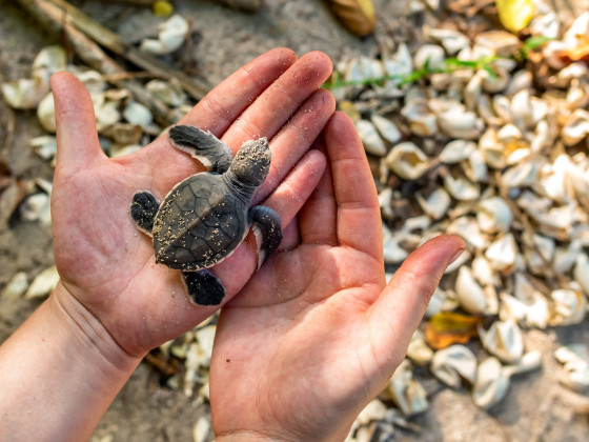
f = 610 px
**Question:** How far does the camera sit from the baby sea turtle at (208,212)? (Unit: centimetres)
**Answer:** 29.7 cm.

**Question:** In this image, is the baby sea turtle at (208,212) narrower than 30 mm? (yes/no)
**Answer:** No.

